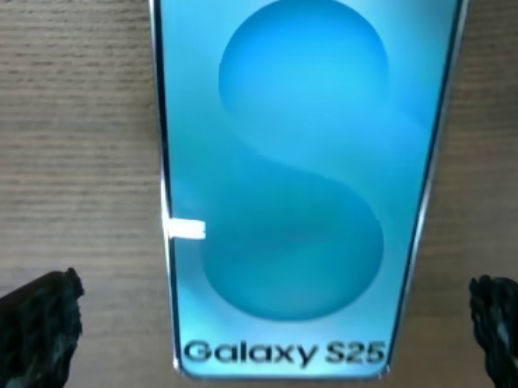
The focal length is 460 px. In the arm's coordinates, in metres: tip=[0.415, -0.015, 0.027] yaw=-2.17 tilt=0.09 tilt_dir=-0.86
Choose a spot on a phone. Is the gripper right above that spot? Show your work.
Phone: pixel (273, 296)
Going straight down, the gripper lands at: (279, 223)
Gap right in the image ≈ -0.001 m
Gap up in the image ≈ -0.025 m
Image right, in the arm's axes = (cos(yaw), sin(yaw)) = (cos(-2.17), sin(-2.17)) = (-0.564, -0.826)
Image up, in the arm's axes = (-sin(yaw), cos(yaw)) = (0.826, -0.564)
Move = gap right × image right + gap up × image up = -0.001 × (-0.564, -0.826) + (-0.025) × (0.826, -0.564) = (-0.020, 0.015) m
Target = tip + move = (0.415, -0.015) + (-0.020, 0.015) = (0.395, 0.000) m
Distance to move = √((-0.020)² + 0.015²) = 0.025 m
Lined up (within 0.02 m)? 0.025 ≥ 0.02, so no
